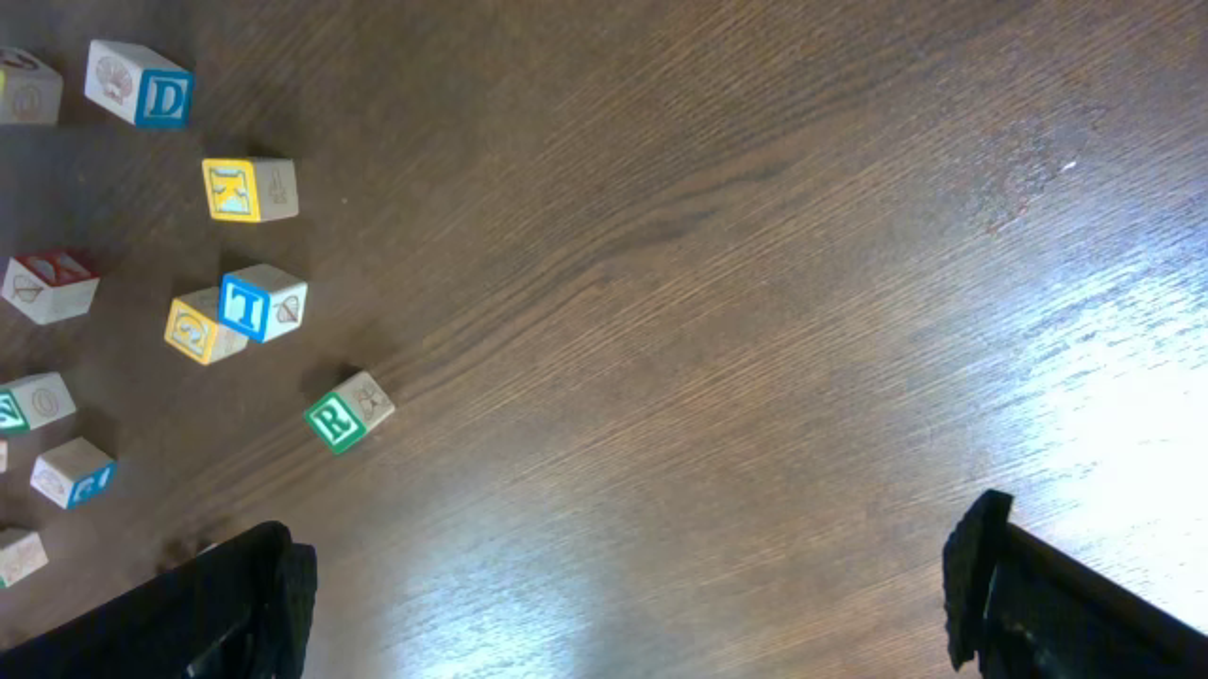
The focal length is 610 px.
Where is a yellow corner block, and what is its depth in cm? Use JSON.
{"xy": [229, 172], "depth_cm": 30.5}
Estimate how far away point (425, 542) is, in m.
0.393
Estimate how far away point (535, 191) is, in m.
0.304
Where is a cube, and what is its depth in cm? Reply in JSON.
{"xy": [353, 408], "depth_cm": 33.9}
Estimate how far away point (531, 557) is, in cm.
37.7
